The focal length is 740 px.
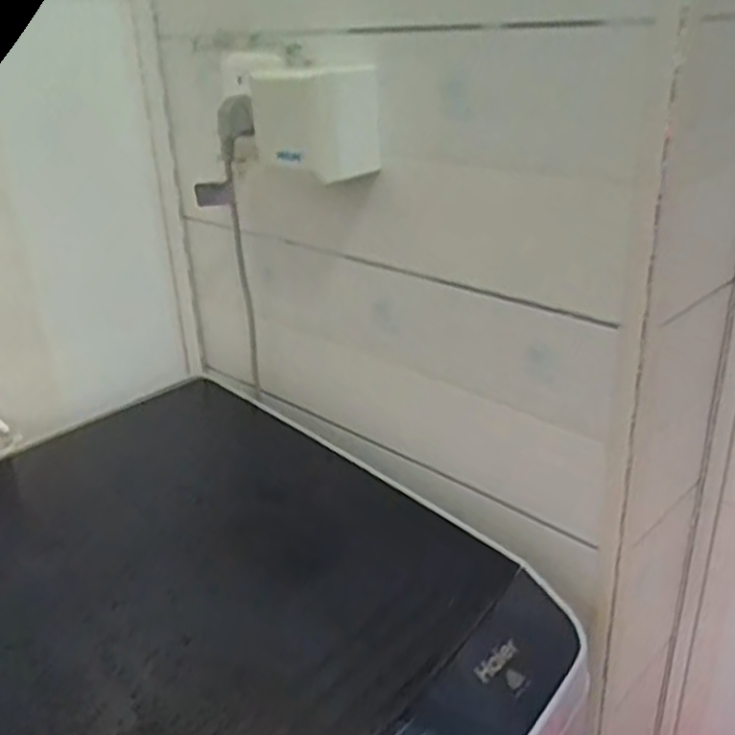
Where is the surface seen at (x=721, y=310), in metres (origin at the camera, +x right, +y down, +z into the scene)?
(0.288, -0.047, 0.600)

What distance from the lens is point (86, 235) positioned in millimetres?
808

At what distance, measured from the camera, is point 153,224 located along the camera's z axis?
0.868 m

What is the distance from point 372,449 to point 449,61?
0.379 metres

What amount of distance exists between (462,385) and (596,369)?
0.464 ft

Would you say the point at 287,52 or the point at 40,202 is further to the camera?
the point at 40,202

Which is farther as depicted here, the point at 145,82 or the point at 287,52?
the point at 145,82

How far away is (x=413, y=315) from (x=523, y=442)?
0.148 metres

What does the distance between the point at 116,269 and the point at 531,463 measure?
52.3 cm

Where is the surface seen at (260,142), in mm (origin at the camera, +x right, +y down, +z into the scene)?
(-94, -197, 646)

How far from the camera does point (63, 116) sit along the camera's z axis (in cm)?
75.2

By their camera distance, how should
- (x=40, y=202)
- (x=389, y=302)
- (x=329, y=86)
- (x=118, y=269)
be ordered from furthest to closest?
1. (x=118, y=269)
2. (x=40, y=202)
3. (x=389, y=302)
4. (x=329, y=86)

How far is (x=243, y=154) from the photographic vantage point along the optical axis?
28.87 inches

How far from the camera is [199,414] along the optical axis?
2.486ft

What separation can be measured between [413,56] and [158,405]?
432mm

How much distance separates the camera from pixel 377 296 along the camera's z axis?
68.0cm

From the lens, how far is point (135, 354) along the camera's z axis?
88.5 centimetres

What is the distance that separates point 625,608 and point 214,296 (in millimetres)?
570

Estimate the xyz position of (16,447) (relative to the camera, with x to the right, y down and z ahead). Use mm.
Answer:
(-347, 79, 729)

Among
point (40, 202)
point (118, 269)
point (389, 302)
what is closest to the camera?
point (389, 302)

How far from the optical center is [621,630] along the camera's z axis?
0.684m

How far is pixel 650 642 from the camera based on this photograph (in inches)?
27.59

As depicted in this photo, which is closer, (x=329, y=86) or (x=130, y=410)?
(x=329, y=86)
